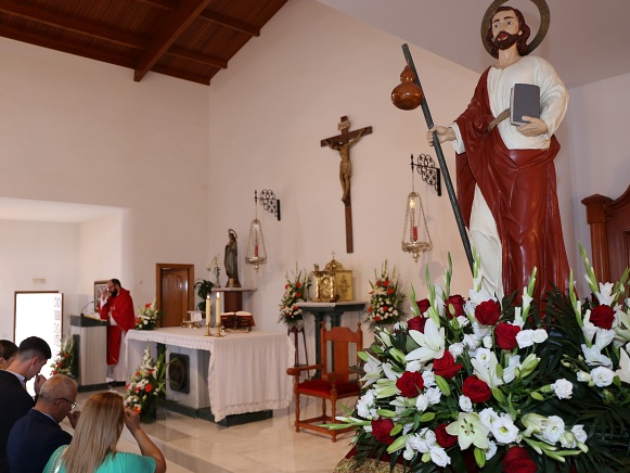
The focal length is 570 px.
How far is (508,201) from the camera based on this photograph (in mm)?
2257

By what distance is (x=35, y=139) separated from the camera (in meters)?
9.51

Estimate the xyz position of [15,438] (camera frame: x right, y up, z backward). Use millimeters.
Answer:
(-1324, -895, -2536)

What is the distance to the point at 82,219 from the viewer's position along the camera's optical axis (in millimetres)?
11726

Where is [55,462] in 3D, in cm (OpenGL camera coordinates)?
(-107, -93, -235)

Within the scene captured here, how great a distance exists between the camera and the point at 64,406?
2686 millimetres

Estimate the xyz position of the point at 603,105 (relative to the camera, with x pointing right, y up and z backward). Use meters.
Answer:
(2.09, 0.94, -4.07)

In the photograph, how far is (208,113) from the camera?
11.7 metres

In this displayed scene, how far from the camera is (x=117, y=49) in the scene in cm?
1045

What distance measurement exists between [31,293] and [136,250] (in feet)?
9.20

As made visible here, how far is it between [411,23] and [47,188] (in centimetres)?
804

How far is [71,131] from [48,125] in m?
0.37

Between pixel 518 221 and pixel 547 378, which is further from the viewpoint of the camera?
pixel 518 221

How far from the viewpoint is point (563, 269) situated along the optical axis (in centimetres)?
219

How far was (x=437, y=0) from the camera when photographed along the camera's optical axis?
303cm

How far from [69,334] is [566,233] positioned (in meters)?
8.30

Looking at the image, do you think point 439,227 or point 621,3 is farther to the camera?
point 439,227

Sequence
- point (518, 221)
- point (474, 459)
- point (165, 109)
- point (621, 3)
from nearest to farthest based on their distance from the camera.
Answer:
point (474, 459)
point (518, 221)
point (621, 3)
point (165, 109)

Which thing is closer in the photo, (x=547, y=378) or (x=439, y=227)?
(x=547, y=378)

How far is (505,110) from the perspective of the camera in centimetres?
228

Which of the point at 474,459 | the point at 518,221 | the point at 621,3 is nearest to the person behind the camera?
the point at 474,459

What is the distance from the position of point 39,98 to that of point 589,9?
29.8 ft

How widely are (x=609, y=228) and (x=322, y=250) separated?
5127mm
